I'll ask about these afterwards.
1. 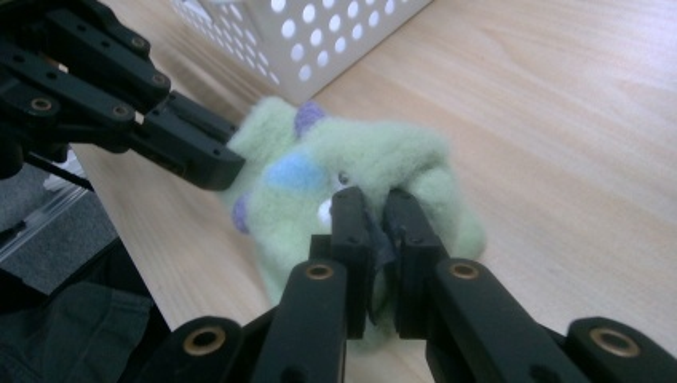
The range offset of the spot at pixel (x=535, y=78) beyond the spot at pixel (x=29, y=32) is 2.5 inches.
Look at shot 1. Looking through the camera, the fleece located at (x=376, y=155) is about 3.8 inches away.
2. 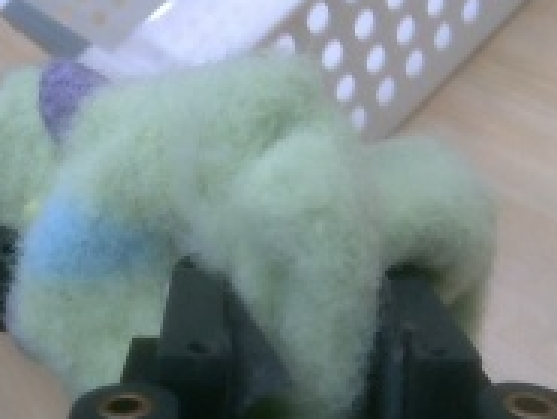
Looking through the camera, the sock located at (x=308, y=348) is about 3.2 inches away.
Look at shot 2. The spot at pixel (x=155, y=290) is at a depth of 3.9 inches.
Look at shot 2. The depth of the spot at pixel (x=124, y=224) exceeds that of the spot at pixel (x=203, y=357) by 1.7 inches.
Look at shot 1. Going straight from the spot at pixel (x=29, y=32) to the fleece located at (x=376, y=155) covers 5.8 inches.
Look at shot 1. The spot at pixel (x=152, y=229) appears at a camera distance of 8.3 inches.
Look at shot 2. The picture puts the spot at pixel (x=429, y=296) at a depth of 3.4 inches.
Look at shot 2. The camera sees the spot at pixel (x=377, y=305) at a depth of 3.3 inches.
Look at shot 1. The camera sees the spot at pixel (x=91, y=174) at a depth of 9.8 inches.
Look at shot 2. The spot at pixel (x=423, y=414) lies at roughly 2.8 inches from the camera.
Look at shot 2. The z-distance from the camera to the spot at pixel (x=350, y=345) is 3.2 inches.
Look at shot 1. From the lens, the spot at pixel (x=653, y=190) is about 6.0 inches away.
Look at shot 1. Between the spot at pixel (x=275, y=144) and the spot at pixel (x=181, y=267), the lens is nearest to the spot at pixel (x=275, y=144).
